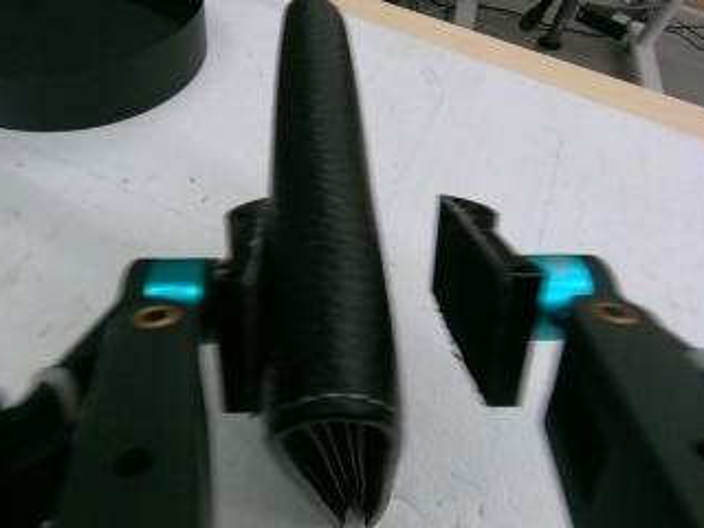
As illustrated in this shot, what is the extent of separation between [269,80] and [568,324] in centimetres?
23.8

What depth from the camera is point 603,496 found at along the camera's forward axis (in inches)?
2.53

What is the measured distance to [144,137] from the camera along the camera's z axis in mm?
229

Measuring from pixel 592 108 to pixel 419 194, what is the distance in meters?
0.143

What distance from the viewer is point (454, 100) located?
0.283 m

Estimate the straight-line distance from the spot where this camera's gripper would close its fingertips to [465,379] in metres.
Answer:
0.087

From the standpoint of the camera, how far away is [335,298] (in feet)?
0.281

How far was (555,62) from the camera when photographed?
1.065 ft

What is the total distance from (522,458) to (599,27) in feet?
6.436

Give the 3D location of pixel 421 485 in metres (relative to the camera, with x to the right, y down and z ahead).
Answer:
(0.022, 0.072, 0.157)

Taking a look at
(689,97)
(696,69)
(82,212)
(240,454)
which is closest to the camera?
(240,454)

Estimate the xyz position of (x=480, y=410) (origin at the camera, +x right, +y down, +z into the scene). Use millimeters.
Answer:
(46, 52, 175)

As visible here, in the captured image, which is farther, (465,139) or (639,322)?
(465,139)

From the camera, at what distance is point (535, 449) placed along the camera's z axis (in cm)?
17.0

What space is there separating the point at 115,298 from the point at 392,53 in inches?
8.91

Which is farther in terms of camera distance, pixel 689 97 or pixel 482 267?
pixel 689 97

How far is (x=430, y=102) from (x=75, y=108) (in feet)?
0.613

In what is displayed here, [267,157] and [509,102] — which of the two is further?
[509,102]

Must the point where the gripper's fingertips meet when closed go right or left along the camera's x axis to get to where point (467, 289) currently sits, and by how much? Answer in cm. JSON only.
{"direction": "right", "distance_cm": 2.3}

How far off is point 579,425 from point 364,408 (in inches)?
1.25

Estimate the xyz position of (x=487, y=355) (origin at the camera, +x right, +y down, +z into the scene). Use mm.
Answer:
(25, 17, 92)

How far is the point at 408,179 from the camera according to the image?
9.37 inches

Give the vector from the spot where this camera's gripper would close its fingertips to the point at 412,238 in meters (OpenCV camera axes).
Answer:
(0.026, -0.018, 0.103)

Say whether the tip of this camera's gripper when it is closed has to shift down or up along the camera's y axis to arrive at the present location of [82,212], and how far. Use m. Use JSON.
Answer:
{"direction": "up", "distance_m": 0.029}

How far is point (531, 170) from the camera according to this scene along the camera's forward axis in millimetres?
255

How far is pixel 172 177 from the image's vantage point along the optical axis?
0.709 feet

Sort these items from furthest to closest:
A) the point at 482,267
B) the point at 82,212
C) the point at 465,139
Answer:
the point at 465,139, the point at 82,212, the point at 482,267
